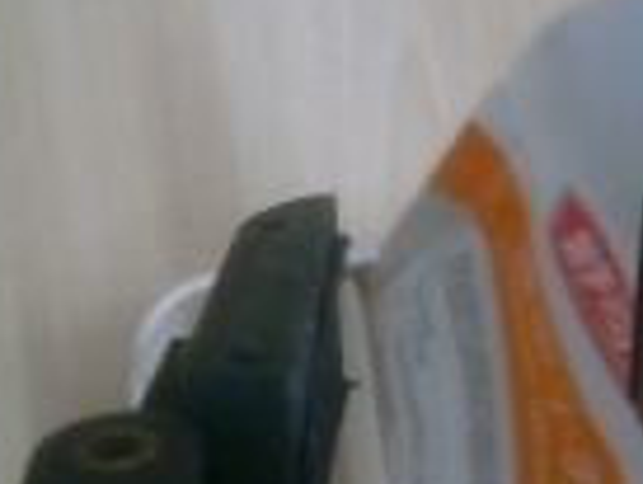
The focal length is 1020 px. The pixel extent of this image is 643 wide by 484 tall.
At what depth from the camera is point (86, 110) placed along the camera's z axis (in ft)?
1.06

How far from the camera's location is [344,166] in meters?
0.34

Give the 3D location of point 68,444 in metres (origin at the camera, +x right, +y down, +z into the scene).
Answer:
(-0.017, 0.014, 0.071)

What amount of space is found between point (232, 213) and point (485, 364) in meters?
0.13

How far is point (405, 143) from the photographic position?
0.35 meters

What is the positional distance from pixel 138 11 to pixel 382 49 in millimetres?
81

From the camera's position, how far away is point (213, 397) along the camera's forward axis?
76 millimetres

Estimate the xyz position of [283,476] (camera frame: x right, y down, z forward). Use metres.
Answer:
(-0.003, 0.017, 0.076)

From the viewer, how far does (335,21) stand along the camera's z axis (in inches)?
13.50

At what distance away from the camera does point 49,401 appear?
1.032ft

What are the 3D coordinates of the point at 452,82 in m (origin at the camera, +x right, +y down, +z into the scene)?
(0.046, -0.056, 0.351)

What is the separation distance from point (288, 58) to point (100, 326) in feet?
0.34

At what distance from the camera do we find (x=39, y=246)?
317 millimetres

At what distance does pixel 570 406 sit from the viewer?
0.19 m

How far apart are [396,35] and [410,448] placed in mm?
149

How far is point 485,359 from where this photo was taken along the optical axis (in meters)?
0.22
